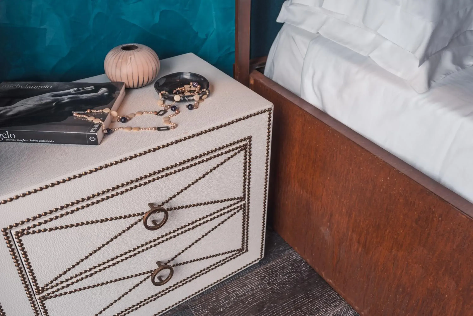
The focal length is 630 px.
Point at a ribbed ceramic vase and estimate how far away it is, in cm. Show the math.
Pixel: (132, 65)
Opposite edges: (103, 63), (159, 67)
Apparent size = √((159 - 103)² + (67 - 63)²) = 56 px
Actual size ≈ 12.2 cm
Distance = focal length · actual size / apparent size = 630 · 12.2 / 56 = 137.2 cm
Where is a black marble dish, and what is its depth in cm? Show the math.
Pixel: (179, 82)
Opposite edges: (154, 86), (208, 82)
Apparent size = √((208 - 154)² + (86 - 82)²) = 54 px
Actual size ≈ 12.3 cm
Distance = focal length · actual size / apparent size = 630 · 12.3 / 54 = 143.5 cm
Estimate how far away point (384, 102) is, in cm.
131.3
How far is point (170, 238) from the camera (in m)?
1.376
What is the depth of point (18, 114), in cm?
124.8
